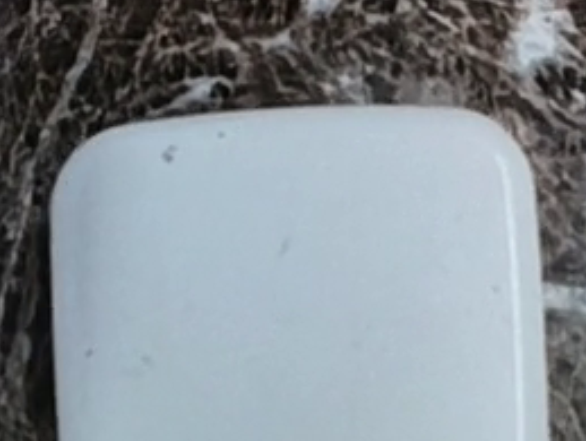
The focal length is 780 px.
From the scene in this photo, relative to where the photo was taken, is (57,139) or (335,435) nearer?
(335,435)

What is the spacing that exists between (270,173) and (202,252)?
11mm

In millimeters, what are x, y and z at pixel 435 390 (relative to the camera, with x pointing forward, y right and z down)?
(78, 15, 17)

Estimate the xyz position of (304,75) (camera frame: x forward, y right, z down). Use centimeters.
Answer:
(10.4, 0.2, -2.0)

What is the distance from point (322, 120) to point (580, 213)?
3.9cm

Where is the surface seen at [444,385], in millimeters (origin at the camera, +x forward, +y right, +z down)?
(78, 16, 17)

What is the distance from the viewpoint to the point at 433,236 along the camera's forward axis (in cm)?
8.1

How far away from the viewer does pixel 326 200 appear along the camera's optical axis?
82 mm

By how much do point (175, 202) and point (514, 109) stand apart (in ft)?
0.16

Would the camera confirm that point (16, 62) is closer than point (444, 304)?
No

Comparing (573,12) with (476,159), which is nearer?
(476,159)

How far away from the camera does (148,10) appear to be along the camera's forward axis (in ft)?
0.35

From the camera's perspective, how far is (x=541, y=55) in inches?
4.07

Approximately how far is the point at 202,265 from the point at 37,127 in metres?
0.04

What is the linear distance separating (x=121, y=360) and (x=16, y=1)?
0.06 metres

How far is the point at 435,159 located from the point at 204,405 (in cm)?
3.6

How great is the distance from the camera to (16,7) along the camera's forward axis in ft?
0.35

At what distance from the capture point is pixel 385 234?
0.08 metres

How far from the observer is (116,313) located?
0.08 meters

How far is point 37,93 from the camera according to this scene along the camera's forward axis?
0.10m

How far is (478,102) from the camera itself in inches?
4.03
